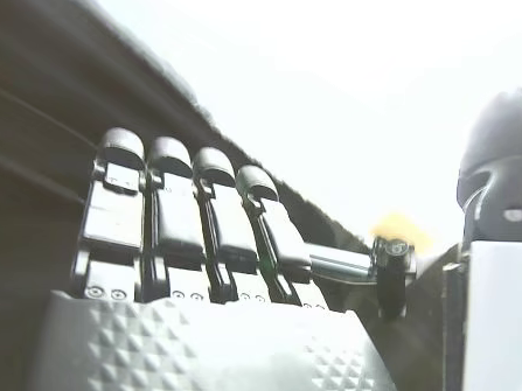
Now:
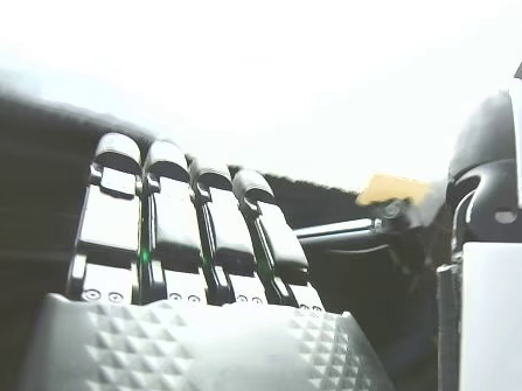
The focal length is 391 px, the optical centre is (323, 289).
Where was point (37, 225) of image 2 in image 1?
[26, 137]
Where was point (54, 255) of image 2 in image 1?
[30, 172]
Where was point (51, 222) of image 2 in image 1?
[42, 141]
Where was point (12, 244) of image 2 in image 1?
out of view
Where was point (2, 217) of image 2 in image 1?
out of view
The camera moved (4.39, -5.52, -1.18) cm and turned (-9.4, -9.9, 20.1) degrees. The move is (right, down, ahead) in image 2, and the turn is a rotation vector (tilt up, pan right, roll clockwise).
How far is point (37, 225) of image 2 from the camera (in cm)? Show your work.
In image 1: (26, 137)
Lens distortion: too large to triangulate
Depth ≈ 50.3 cm
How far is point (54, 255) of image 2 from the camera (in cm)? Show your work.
In image 1: (30, 172)
Lens distortion: too large to triangulate
Depth ≈ 50.4 cm
